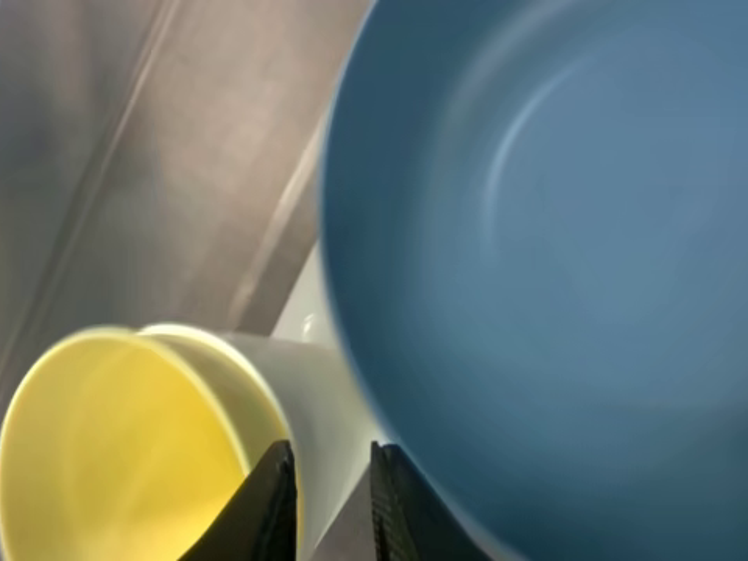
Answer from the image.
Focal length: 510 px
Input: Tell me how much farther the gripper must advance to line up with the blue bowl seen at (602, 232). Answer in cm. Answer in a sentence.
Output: The blue bowl seen at (602, 232) lies ahead of the gripper tips, along the gripper axis, by 9.0 cm.
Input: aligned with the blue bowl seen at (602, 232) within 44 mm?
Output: No.
